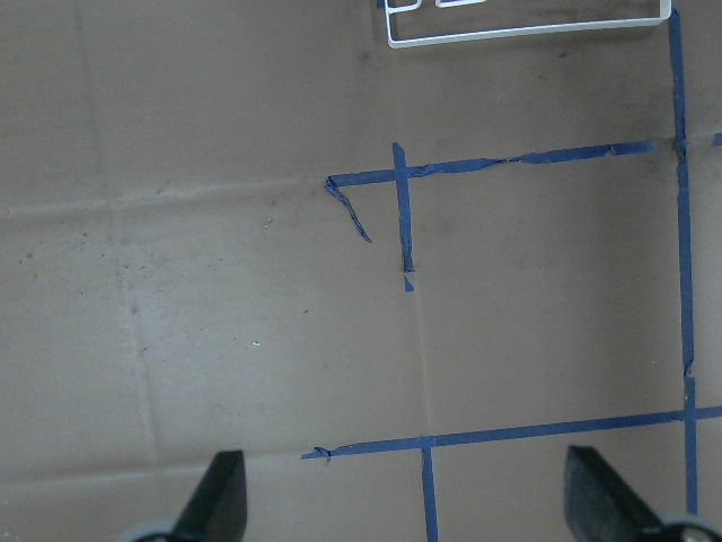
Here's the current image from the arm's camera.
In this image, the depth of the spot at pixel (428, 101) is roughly 438 millimeters.
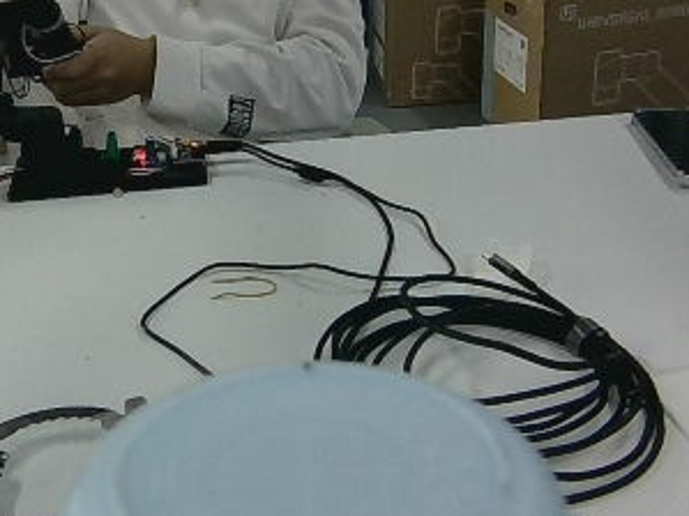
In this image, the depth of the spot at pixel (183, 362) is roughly 786 millimeters.
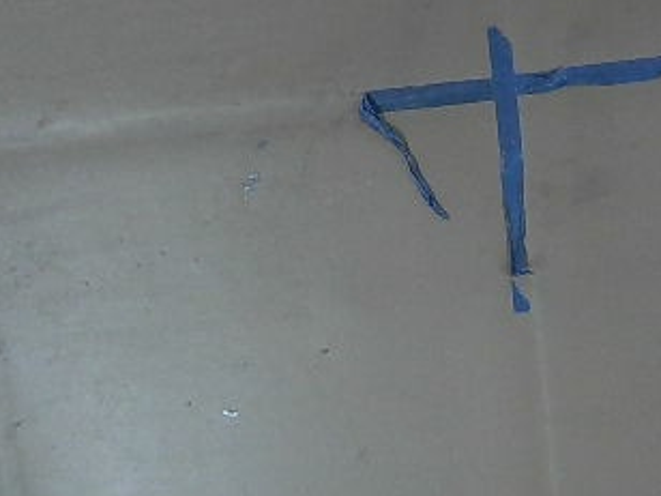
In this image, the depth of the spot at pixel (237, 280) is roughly 461 millimeters.
